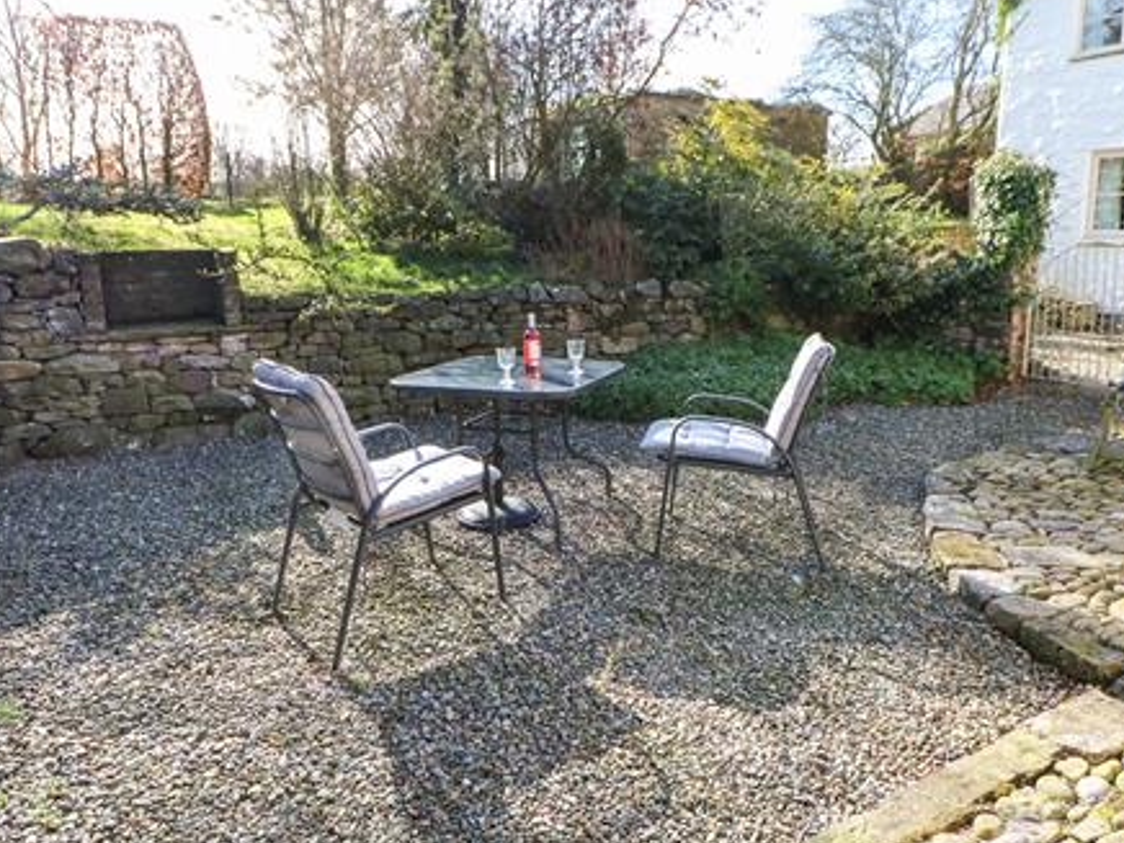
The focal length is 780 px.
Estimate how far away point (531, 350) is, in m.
3.96
